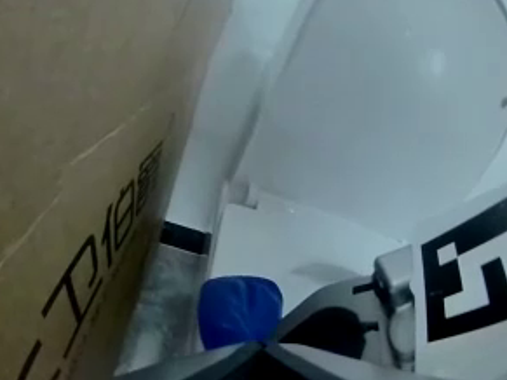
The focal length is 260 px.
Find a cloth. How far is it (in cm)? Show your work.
Pixel: (237, 311)
Edges: (198, 316), (280, 302)
Size in pixels = √((280 − 198)² + (316 − 302)²) = 83 px
Physical size ≈ 6.6 cm
Depth = focal length × physical size ÷ size in pixels = 260 × 6.6 ÷ 83 = 20.7 cm
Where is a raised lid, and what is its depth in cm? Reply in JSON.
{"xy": [389, 110], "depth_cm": 30.8}
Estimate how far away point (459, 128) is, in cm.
31.5
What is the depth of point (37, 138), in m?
0.084
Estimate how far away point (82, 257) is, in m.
0.171
